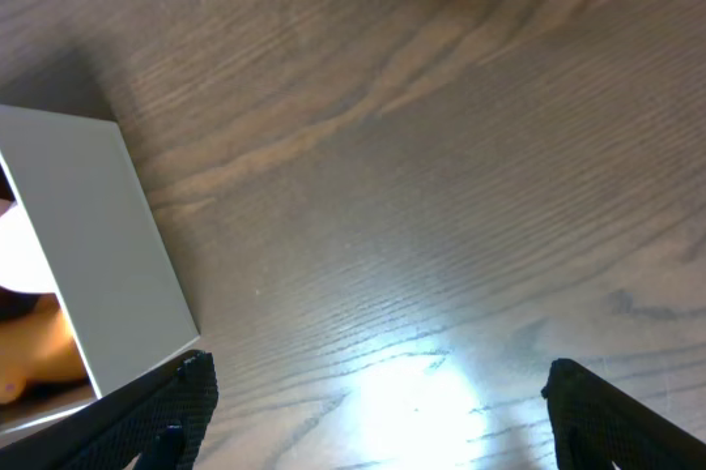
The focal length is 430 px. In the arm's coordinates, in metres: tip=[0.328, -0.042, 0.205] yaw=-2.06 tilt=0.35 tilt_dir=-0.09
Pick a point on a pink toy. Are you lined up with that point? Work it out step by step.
Pink toy: at (5, 261)
Spot straight below the gripper: (422, 249)
Gap right in the image ≈ -0.245 m
Gap up in the image ≈ 0.000 m
Image right, in the arm's axes = (cos(yaw), sin(yaw)) = (cos(-2.06), sin(-2.06)) = (-0.470, -0.883)
Image up, in the arm's axes = (-sin(yaw), cos(yaw)) = (0.883, -0.470)
Move = gap right · image right + gap up · image up = -0.245 · (-0.470, -0.883) + 0.000 · (0.883, -0.470) = (0.115, 0.216) m
New position = tip + move = (0.328, -0.042) + (0.115, 0.216) = (0.443, 0.174) m
Distance to move = √(0.115² + 0.216²) = 0.245 m
Lined up (within 0.02 m)? 0.245 ≥ 0.02, so no
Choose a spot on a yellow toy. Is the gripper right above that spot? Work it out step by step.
Yellow toy: at (20, 351)
Spot straight below the gripper: (422, 249)
Gap right in the image ≈ -0.275 m
Gap up in the image ≈ -0.069 m
Image right, in the arm's axes = (cos(yaw), sin(yaw)) = (cos(-2.06), sin(-2.06)) = (-0.470, -0.883)
Image up, in the arm's axes = (-sin(yaw), cos(yaw)) = (0.883, -0.470)
Move = gap right · image right + gap up · image up = -0.275 · (-0.470, -0.883) + (-0.069) · (0.883, -0.470) = (0.068, 0.275) m
New position = tip + move = (0.328, -0.042) + (0.068, 0.275) = (0.396, 0.233) m
Distance to move = √(0.068² + 0.275²) = 0.283 m
Lined up (within 0.02 m)? 0.283 ≥ 0.02, so no
